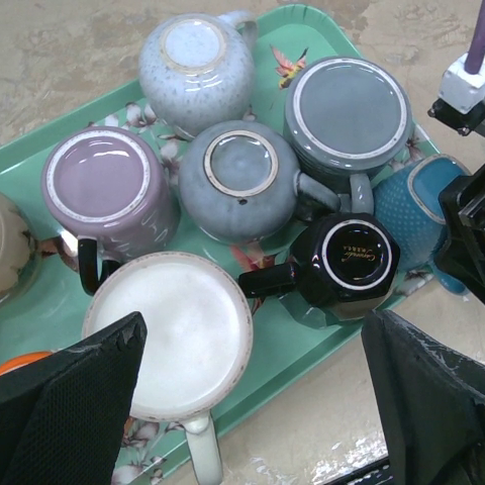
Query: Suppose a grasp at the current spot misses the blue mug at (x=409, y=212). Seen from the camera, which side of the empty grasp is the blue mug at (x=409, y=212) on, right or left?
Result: Right
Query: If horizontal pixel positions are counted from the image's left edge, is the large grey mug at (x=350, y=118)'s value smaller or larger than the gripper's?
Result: Larger
